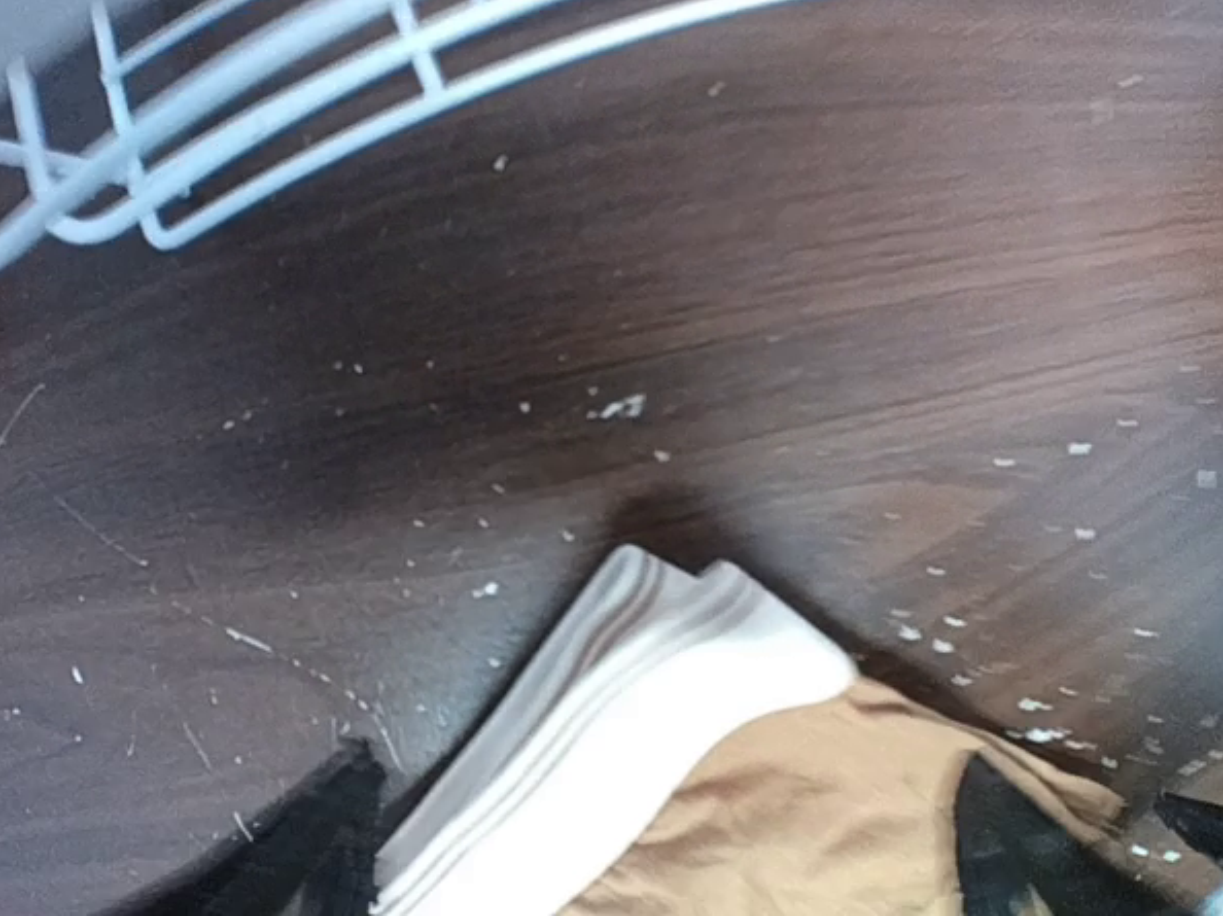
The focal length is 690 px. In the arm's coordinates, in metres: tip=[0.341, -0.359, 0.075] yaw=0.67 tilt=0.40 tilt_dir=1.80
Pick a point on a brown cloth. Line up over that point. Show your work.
Brown cloth: at (818, 812)
Where the gripper would land: (632, 691)
Gap right in the image ≈ 0.050 m
Gap up in the image ≈ -0.050 m
Image right, in the arm's axes = (cos(yaw), sin(yaw)) = (cos(0.67), sin(0.67)) = (0.784, 0.621)
Image up, in the arm's axes = (-sin(yaw), cos(yaw)) = (-0.621, 0.784)
Move = gap right × image right + gap up × image up = 0.050 × (0.784, 0.621) + (-0.050) × (-0.621, 0.784) = (0.070, -0.008) m
New position = tip + move = (0.341, -0.359) + (0.070, -0.008) = (0.411, -0.367) m
Length of the move = √(0.070² + (-0.008)²) = 0.070 m
Already lined up (within 0.02 m)? 0.070 ≥ 0.02, so no
